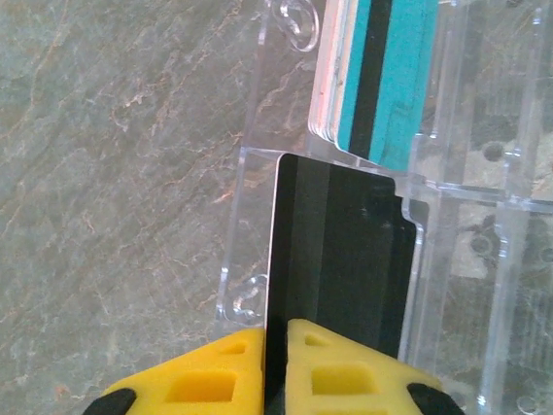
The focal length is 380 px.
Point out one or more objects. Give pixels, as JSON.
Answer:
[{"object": "black card", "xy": [343, 249]}, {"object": "clear tray", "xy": [513, 259]}]

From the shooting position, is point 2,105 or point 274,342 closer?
point 274,342

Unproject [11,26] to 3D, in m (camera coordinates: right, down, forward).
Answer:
(-0.292, -0.199, 0.413)

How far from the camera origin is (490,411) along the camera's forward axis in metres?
0.164

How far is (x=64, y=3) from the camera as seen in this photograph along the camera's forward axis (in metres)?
0.362

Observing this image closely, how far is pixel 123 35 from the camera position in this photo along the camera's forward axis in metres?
0.311

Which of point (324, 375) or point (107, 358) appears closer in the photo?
point (324, 375)

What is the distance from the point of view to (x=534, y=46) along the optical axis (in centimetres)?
16.6

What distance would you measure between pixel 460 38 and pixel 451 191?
74mm

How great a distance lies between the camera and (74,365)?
1.011ft

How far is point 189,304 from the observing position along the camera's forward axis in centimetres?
25.2

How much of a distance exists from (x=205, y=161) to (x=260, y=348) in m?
0.192

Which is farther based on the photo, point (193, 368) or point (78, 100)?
point (78, 100)

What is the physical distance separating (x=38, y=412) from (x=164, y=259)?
198 mm

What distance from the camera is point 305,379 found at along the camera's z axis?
2.55 inches

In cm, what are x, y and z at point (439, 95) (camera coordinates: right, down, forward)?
(7.9, -5.4, 18.4)

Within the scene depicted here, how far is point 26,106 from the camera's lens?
381 mm

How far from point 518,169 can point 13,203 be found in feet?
1.399
